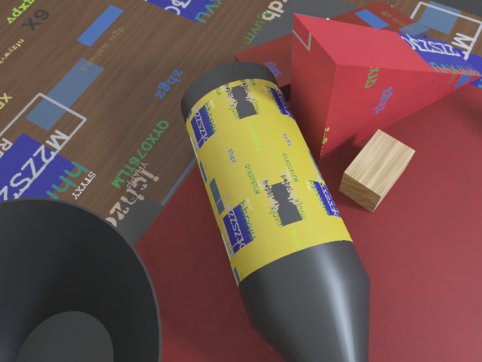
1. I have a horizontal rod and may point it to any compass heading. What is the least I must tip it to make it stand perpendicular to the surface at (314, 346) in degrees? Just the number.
56
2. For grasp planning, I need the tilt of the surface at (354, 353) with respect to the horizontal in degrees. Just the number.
38
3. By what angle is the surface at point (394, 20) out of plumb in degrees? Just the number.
71
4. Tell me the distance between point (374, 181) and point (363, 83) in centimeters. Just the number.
6.3
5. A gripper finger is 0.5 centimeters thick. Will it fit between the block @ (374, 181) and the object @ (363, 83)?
Yep.
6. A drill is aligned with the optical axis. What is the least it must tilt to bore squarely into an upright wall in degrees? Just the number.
65
